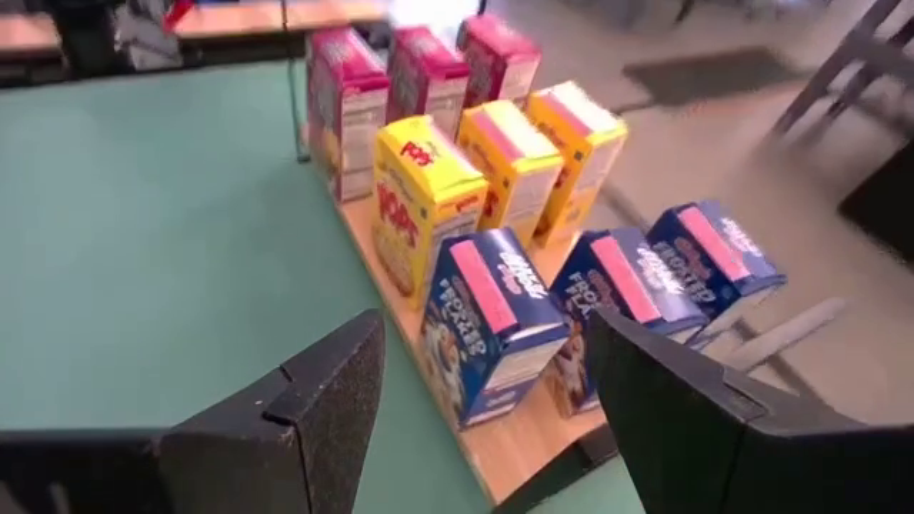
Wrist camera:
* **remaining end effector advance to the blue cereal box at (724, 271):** 156 mm
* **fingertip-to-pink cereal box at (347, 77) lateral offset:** left by 88 mm
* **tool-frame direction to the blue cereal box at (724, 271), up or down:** down
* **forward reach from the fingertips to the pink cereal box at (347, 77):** 258 mm
